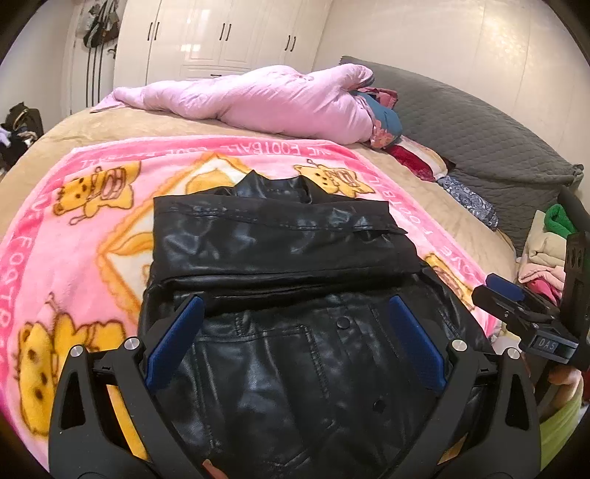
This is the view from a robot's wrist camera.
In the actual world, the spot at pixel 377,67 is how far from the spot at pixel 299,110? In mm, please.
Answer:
1422 millimetres.
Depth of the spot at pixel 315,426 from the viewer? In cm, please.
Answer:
15.8 centimetres.
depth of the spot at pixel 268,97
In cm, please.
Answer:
74.2 centimetres.
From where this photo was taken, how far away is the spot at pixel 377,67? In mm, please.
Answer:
1504 millimetres.
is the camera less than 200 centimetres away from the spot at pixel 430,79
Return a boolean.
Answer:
True
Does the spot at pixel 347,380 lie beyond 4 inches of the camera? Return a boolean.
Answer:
True
